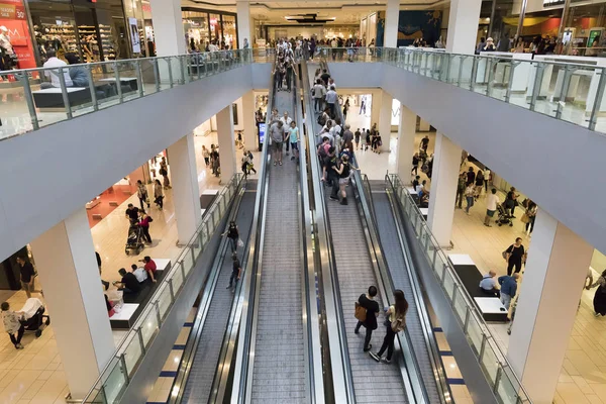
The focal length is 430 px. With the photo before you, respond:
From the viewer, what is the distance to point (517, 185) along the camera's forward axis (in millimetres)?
7461

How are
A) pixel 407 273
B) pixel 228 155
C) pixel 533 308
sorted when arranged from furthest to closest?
1. pixel 228 155
2. pixel 407 273
3. pixel 533 308

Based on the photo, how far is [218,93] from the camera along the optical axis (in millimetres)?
16078

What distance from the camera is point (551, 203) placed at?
6.35m

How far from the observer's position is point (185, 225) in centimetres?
1430

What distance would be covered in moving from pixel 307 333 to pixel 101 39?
1390cm

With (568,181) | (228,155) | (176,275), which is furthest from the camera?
(228,155)

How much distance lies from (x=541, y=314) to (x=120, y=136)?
26.4ft

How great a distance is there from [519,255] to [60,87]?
1067 centimetres

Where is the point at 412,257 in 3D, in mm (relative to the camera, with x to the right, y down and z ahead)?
(3271, 1643, 12773)

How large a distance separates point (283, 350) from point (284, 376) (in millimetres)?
457

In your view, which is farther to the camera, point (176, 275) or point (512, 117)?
point (176, 275)

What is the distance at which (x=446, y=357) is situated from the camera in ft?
34.3

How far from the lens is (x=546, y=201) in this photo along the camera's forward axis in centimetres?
650

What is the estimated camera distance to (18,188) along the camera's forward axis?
207 inches

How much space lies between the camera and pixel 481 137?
912 cm

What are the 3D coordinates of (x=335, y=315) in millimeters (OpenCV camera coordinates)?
(491, 1701, 6406)

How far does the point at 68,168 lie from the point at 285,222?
4.96m

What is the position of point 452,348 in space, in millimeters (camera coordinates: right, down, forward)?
(3275, 3209, 9344)

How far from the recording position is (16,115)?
207 inches

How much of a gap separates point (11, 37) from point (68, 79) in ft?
19.0

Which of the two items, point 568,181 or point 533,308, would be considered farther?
point 533,308

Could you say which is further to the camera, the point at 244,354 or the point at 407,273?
the point at 407,273
